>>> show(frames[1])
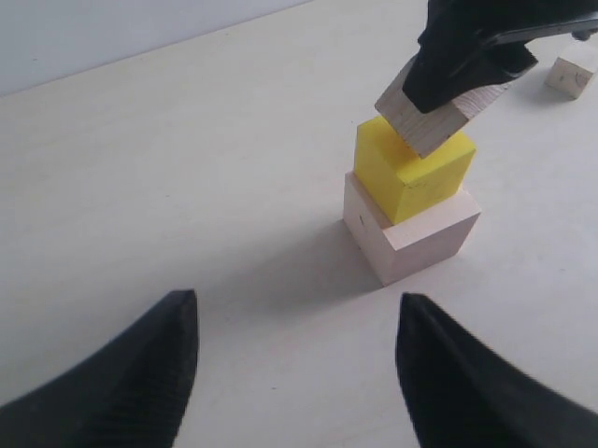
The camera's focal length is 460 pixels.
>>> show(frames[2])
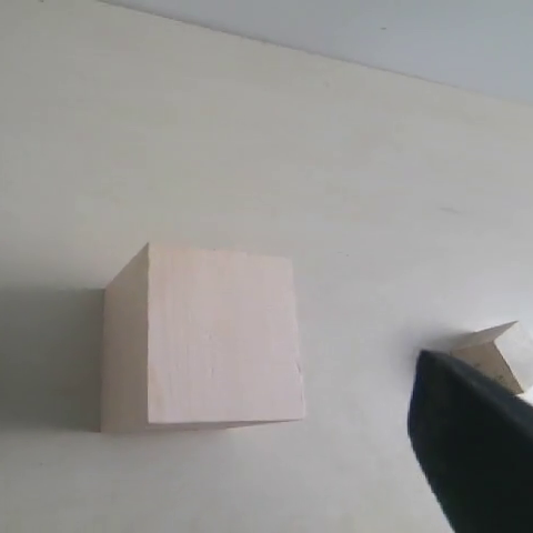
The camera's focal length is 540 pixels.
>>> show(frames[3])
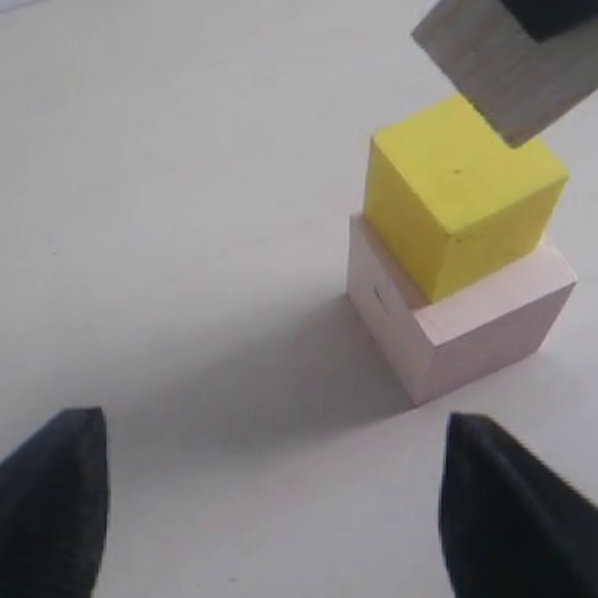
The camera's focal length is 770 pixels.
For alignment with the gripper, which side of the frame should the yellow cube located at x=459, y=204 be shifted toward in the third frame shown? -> left
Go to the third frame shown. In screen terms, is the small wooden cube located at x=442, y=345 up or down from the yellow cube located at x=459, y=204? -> down
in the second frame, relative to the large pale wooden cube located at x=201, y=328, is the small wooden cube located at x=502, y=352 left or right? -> right
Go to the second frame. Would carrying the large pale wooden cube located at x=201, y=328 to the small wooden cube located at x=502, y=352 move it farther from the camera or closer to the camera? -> farther
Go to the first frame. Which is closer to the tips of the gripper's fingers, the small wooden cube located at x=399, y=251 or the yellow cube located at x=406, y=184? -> the yellow cube
